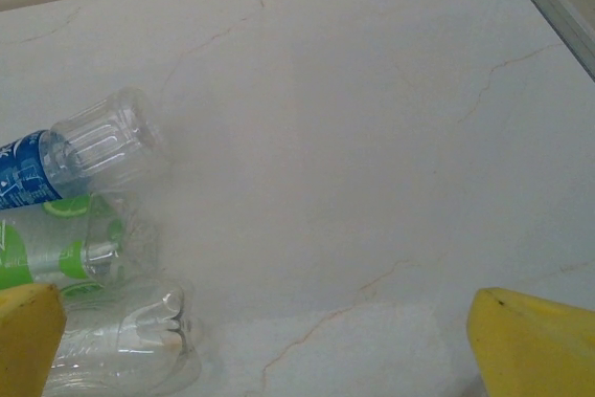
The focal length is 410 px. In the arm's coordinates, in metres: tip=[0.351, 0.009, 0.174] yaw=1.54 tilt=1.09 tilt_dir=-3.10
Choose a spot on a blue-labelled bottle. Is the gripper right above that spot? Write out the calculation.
Blue-labelled bottle: at (26, 168)
Where the gripper would land: (302, 389)
Error right in the picture ≈ -0.169 m
Error up in the picture ≈ 0.119 m
Picture right, in the arm's axes = (cos(yaw), sin(yaw)) = (cos(1.54), sin(1.54)) = (0.031, 1.000)
Picture up, in the arm's axes = (-sin(yaw), cos(yaw)) = (-1.000, 0.031)
Move = error right × picture right + error up × picture up = -0.169 × (0.031, 1.000) + 0.119 × (-1.000, 0.031) = (-0.124, -0.165) m
Goal = tip + move = (0.351, 0.009) + (-0.124, -0.165) = (0.227, -0.156) m
Distance to move = √((-0.124)² + (-0.165)²) = 0.206 m
Lined up (within 0.02 m)? 0.206 ≥ 0.02, so no
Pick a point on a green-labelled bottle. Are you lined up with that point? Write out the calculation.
Green-labelled bottle: at (10, 259)
Where the gripper would land: (302, 389)
Error right in the picture ≈ -0.159 m
Error up in the picture ≈ 0.059 m
Picture right, in the arm's axes = (cos(yaw), sin(yaw)) = (cos(1.54), sin(1.54)) = (0.031, 1.000)
Picture up, in the arm's axes = (-sin(yaw), cos(yaw)) = (-1.000, 0.031)
Move = error right × picture right + error up × picture up = -0.159 × (0.031, 1.000) + 0.059 × (-1.000, 0.031) = (-0.064, -0.157) m
Goal = tip + move = (0.351, 0.009) + (-0.064, -0.157) = (0.287, -0.148) m
Distance to move = √((-0.064)² + (-0.157)²) = 0.170 m
Lined up (within 0.02 m)? 0.170 ≥ 0.02, so no
